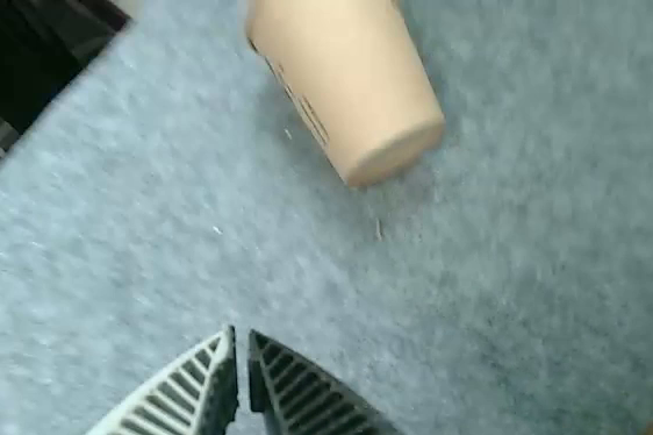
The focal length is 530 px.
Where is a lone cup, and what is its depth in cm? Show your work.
Location: (345, 80)
Edges: (291, 101), (412, 41)
Size in pixels = sqrt((412 - 291)**2 + (101 - 41)**2) = 135 px
Physical size ~ 5.7 cm
Distance from the camera = focal length * physical size / size in pixels = 530 * 5.7 / 135 = 22.4 cm
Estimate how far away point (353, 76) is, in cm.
21.9
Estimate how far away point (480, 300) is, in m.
0.251
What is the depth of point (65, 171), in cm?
29.5
